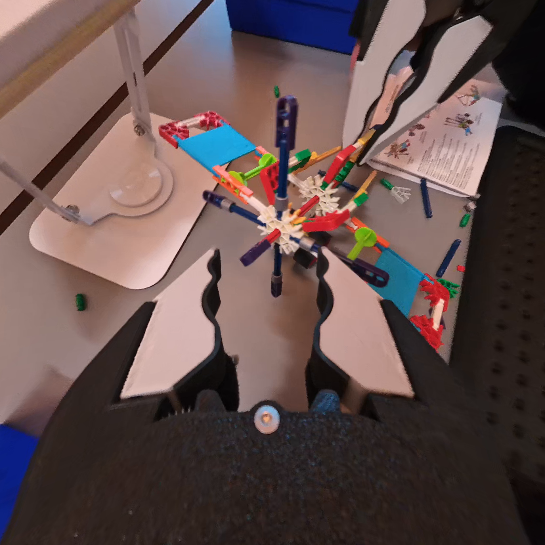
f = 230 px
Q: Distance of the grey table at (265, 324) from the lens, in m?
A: Approximately 0.238 metres
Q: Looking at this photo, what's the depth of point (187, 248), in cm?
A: Approximately 26.2 centimetres
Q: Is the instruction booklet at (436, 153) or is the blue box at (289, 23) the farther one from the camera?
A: The blue box
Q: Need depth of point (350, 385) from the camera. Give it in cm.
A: Approximately 6.4 centimetres
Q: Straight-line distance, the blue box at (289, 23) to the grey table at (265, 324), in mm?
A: Approximately 457 millimetres
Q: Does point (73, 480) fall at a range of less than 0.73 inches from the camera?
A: No
